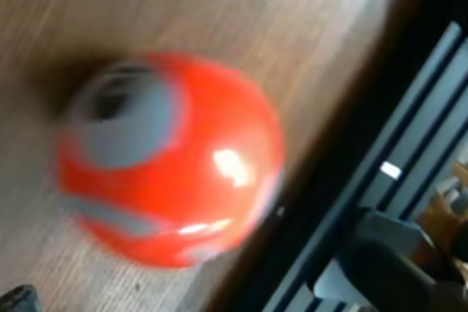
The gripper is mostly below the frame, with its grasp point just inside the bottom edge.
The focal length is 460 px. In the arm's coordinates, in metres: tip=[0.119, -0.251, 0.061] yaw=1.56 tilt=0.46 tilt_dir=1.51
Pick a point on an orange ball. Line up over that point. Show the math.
Orange ball: at (171, 151)
Going straight down, the gripper lands at: (197, 244)
Gap right in the picture ≈ -0.004 m
Gap up in the picture ≈ 0.025 m
Picture right, in the arm's axes = (cos(yaw), sin(yaw)) = (cos(1.56), sin(1.56)) = (0.011, 1.000)
Picture up, in the arm's axes = (-sin(yaw), cos(yaw)) = (-1.000, 0.011)
Move = gap right · picture right + gap up · picture up = -0.004 · (0.011, 1.000) + 0.025 · (-1.000, 0.011) = (-0.025, -0.004) m
Target = tip + move = (0.119, -0.251) + (-0.025, -0.004) = (0.094, -0.255) m
Length of the move = √((-0.025)² + (-0.004)²) = 0.025 m
Lined up to begin with (within 0.02 m)? 0.025 ≥ 0.02, so no
